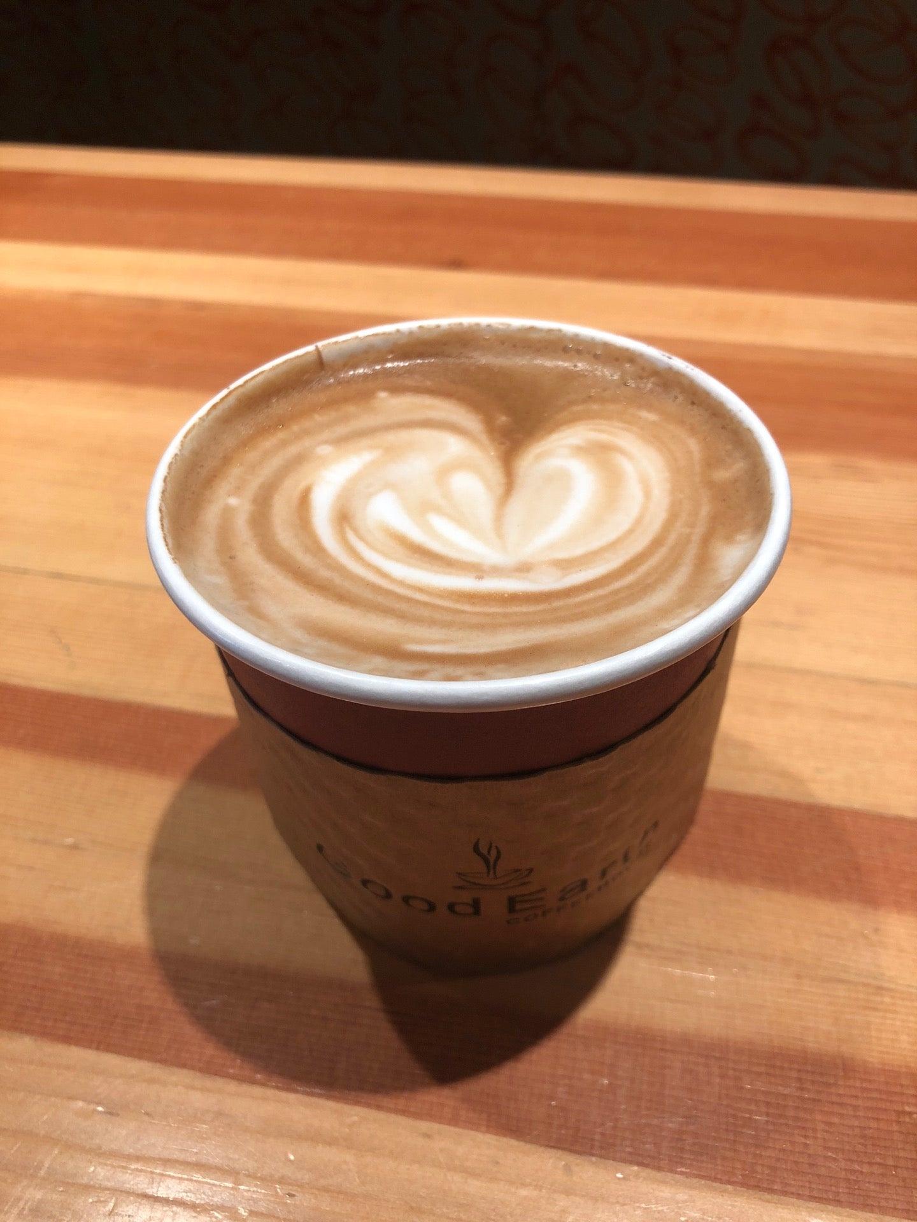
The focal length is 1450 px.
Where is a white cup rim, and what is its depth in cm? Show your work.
Position in the image: (479, 687)
Endpoints: (167, 589), (788, 535)
Apparent size = √((788 - 167)² + (589 - 535)²) = 623 px
Real size ≈ 9.1 cm
Distance from the camera = focal length × real size / apparent size = 1450 × 9.1 / 623 = 21.2 cm
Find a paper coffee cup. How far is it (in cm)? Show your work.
Position in the image: (484, 754)
Endpoints: (269, 798), (719, 710)
Apparent size = √((719 - 269)² + (798 - 710)²) = 459 px
Real size ≈ 7.3 cm
Distance from the camera = focal length × real size / apparent size = 1450 × 7.3 / 459 = 23.1 cm
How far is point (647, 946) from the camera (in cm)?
28.0
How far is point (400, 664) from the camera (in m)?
0.223
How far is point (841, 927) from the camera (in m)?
0.281
